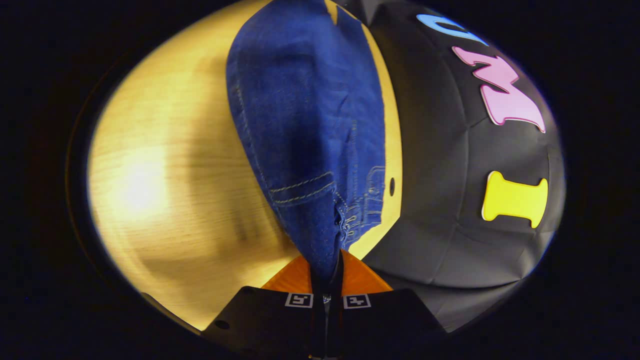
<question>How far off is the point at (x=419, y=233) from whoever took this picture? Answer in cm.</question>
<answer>approximately 48.0 centimetres</answer>
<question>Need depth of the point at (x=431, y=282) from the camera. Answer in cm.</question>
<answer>approximately 37.4 centimetres</answer>
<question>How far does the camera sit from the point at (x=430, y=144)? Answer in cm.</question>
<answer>approximately 41.0 centimetres</answer>
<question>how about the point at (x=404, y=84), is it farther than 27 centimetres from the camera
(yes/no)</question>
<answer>yes</answer>
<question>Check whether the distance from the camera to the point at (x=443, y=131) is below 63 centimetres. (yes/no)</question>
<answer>yes</answer>
